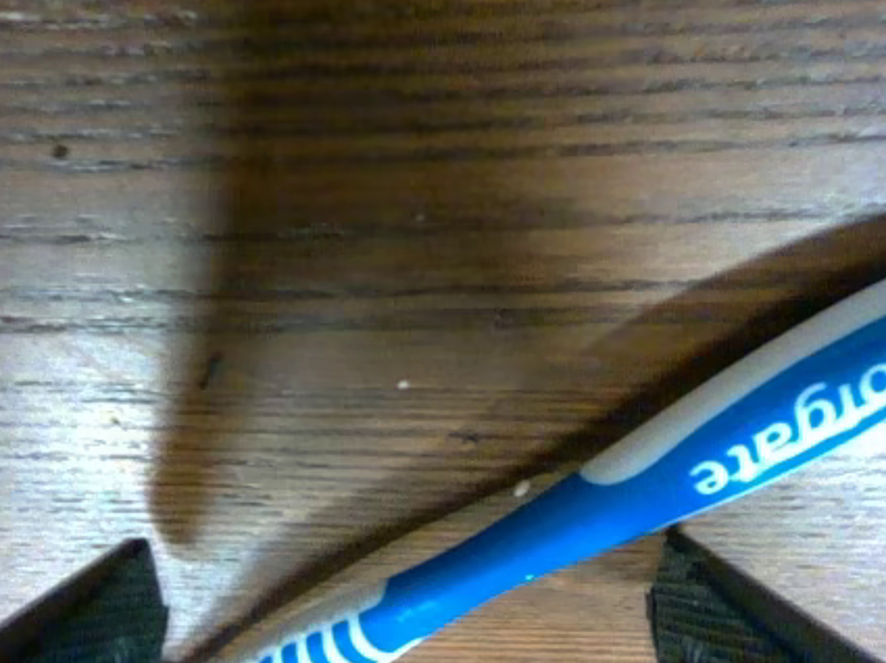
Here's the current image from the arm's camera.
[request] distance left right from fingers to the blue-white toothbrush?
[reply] The left/right displacement of the blue-white toothbrush relative to the tool tip is 45 mm to the right.
